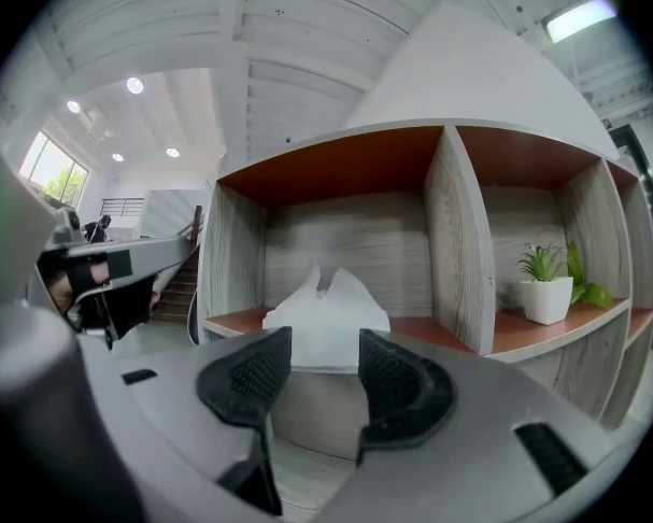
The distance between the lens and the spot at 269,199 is 27.9 centimetres.
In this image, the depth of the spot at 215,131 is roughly 299.5 centimetres.
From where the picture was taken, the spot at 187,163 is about 374.0 centimetres away.
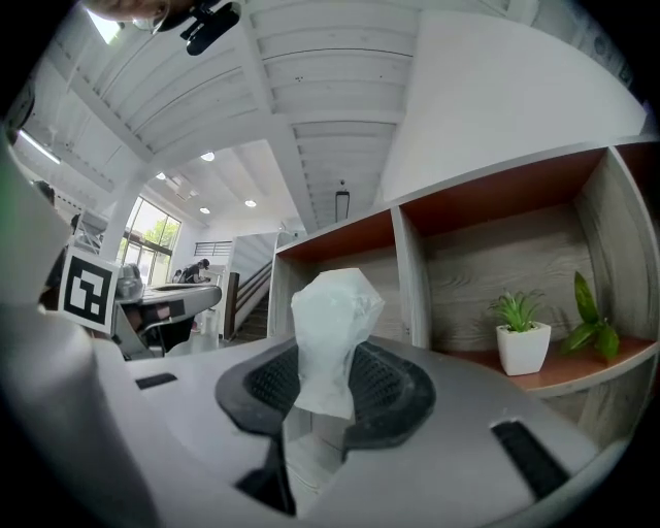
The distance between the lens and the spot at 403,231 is 16.7 centimetres.
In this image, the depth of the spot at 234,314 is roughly 261.5 centimetres.
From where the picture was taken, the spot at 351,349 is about 8.8 centimetres away.
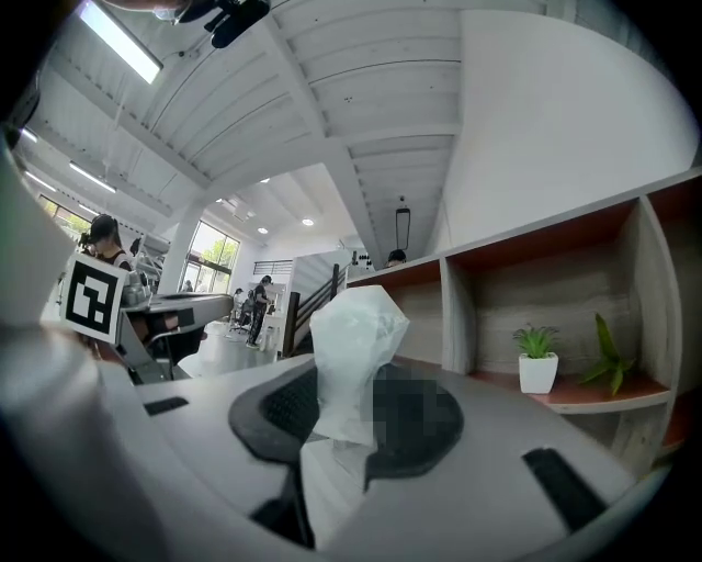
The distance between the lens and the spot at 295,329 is 313.1 centimetres.
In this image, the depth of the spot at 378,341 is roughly 8.9 centimetres.
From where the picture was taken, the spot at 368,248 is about 353.7 centimetres away.
